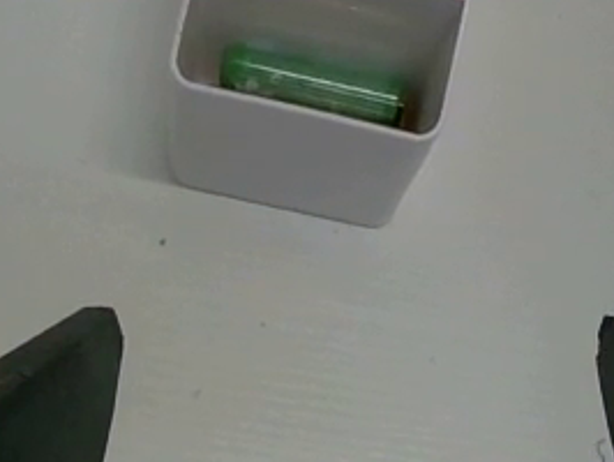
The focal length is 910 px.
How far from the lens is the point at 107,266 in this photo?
0.342m

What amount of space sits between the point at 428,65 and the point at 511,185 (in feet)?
0.253

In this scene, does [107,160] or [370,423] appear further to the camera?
[107,160]

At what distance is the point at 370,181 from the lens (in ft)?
1.095

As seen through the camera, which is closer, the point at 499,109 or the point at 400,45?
the point at 400,45

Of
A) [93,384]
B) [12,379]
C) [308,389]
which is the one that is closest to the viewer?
[12,379]

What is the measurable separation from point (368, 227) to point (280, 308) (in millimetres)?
50

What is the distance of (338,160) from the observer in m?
0.325

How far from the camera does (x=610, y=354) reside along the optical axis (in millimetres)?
144

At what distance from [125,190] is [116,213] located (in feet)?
0.034

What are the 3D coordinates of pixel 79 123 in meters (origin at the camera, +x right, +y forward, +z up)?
(-0.090, 0.367, 0.043)

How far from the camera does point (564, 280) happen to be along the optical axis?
36.9 centimetres

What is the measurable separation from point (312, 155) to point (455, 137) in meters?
0.093

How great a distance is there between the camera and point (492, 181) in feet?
1.265

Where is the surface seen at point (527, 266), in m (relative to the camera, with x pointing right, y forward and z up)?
(0.091, 0.369, -0.015)

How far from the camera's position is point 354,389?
33.6 centimetres

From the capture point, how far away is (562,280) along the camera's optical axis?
369mm
